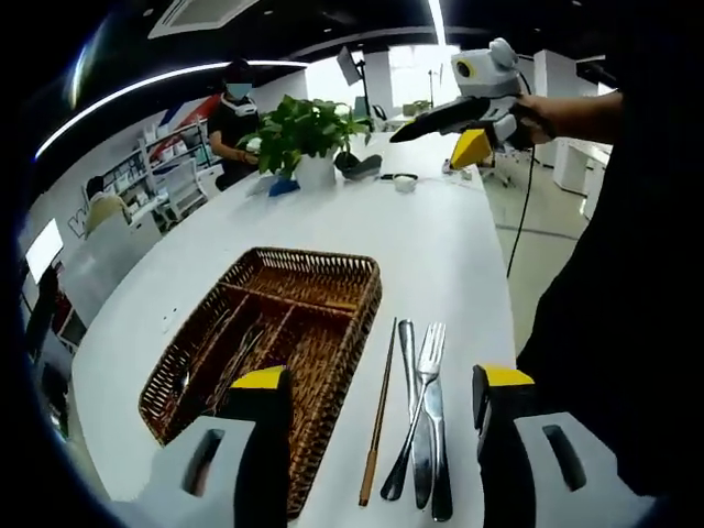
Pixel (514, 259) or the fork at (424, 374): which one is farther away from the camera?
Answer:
Pixel (514, 259).
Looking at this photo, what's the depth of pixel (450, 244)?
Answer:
411 millimetres.
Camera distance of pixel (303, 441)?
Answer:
147 millimetres.
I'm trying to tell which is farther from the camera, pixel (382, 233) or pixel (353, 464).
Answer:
Pixel (382, 233).
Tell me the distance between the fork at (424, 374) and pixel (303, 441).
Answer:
146 millimetres.
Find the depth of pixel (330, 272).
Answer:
360 millimetres.
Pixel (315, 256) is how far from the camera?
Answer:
347 millimetres.
